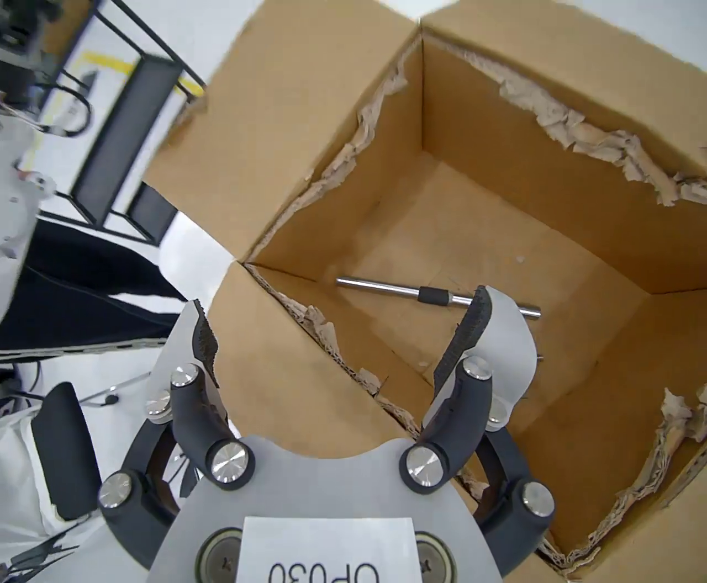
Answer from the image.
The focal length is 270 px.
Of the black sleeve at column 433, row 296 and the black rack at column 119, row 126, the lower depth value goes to the black sleeve.
